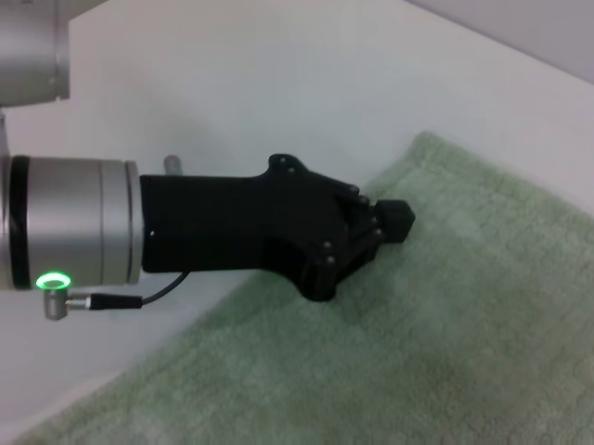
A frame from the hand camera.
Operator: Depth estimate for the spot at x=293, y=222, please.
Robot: 26.6 cm
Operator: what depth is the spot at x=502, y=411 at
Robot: 25.3 cm
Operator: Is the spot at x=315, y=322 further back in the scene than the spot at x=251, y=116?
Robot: no
